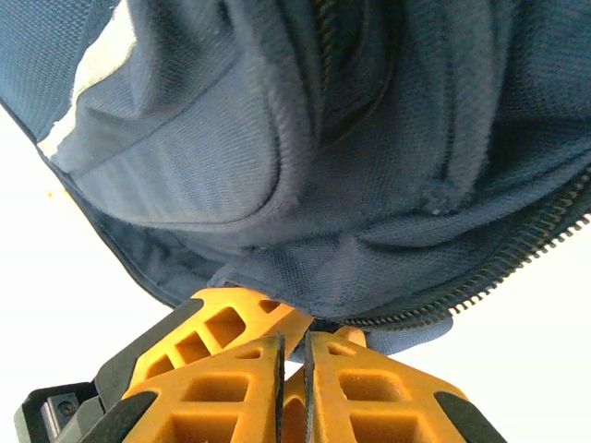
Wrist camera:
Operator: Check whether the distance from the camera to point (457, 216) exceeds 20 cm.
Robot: No
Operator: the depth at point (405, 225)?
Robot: About 8.7 cm
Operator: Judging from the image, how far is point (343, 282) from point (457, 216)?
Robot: About 3.4 cm
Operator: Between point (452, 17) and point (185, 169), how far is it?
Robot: About 7.8 cm
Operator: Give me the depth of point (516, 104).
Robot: About 7.1 cm
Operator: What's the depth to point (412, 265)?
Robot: About 9.1 cm
